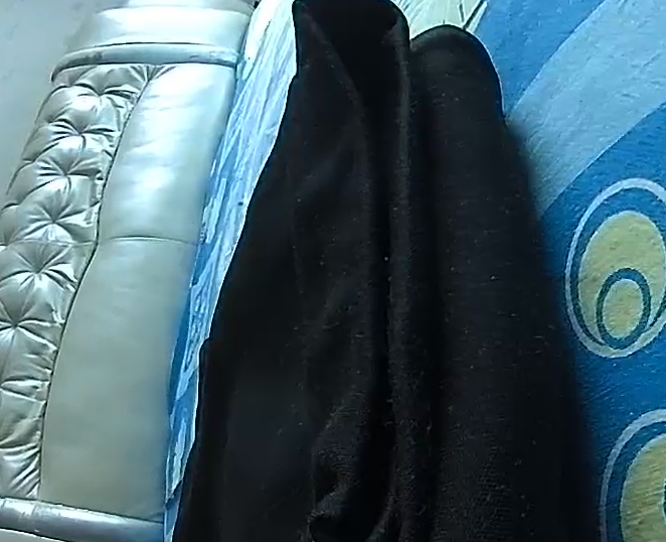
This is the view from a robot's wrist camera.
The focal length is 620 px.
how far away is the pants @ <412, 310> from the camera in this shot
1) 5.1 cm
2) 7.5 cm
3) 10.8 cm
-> 3)
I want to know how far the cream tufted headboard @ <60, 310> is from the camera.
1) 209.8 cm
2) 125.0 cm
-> 2)
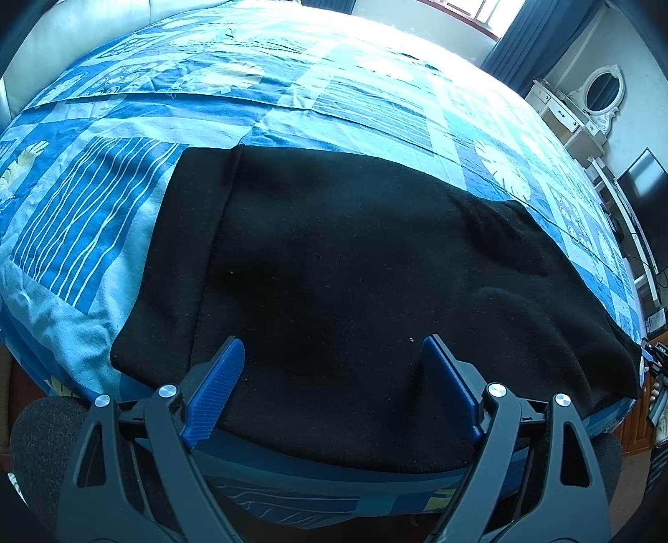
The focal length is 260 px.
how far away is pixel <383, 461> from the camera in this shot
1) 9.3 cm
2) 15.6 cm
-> 1)
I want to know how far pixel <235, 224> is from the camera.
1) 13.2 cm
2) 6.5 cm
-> 1)
